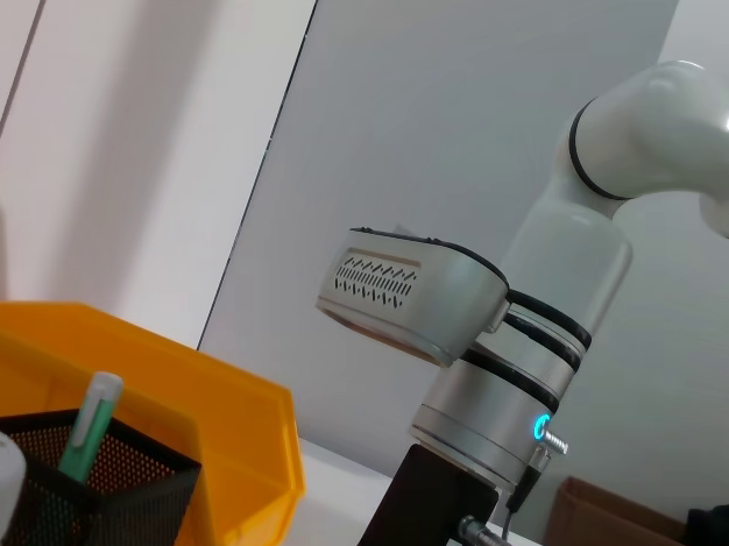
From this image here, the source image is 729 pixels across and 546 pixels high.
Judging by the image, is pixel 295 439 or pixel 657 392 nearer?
pixel 295 439

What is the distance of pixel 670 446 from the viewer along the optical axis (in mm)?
2625

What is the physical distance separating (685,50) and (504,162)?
2.20 meters

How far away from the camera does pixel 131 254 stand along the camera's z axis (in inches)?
26.80

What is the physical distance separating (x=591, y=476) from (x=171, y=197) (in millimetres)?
2368

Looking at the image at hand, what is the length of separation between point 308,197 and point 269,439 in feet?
1.45

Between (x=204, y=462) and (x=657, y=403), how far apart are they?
2477 mm

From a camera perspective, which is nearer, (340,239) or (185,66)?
(185,66)

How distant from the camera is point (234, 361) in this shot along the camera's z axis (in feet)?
2.88

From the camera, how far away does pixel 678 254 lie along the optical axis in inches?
103.06

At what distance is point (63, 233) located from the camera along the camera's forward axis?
580 mm

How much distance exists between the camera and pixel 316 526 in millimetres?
585

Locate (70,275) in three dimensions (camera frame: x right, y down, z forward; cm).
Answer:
(-25.0, 0.2, 60.5)

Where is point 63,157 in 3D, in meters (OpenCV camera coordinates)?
(-0.233, -0.089, 0.552)

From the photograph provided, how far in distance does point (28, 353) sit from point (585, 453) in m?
2.58

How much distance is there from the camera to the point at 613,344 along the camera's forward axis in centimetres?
265.9

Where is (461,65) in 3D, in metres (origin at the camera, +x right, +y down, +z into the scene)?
(0.115, -0.245, 0.846)

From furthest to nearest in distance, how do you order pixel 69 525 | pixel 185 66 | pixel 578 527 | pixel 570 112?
1. pixel 578 527
2. pixel 570 112
3. pixel 185 66
4. pixel 69 525

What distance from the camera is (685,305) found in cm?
261.3

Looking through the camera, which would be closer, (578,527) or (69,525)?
(69,525)

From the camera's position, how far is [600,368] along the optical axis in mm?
2668

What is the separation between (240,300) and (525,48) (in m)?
0.45

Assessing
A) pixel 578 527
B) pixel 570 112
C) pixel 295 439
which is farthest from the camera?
pixel 578 527
